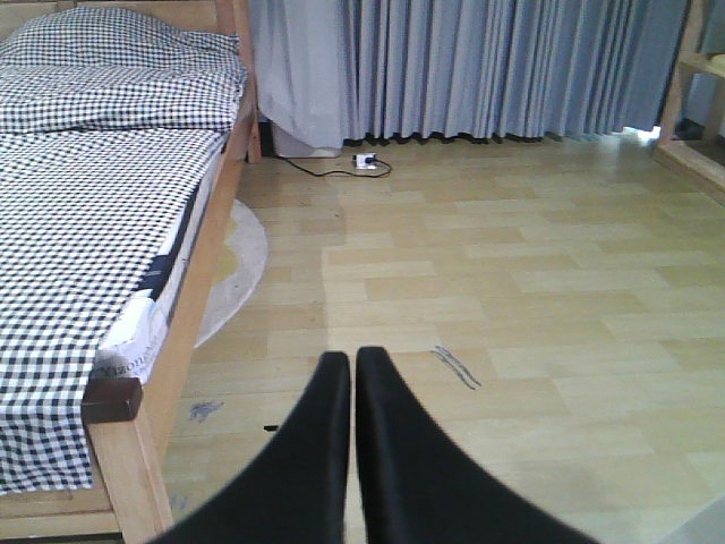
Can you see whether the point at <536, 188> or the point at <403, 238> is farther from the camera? The point at <536, 188>
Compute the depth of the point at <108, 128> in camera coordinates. ~1.63 m
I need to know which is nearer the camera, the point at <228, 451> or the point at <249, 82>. The point at <228, 451>
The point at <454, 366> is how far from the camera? ~1.49 m
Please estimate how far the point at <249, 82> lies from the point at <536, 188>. ~1.36 m
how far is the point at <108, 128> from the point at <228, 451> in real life ~0.99 m
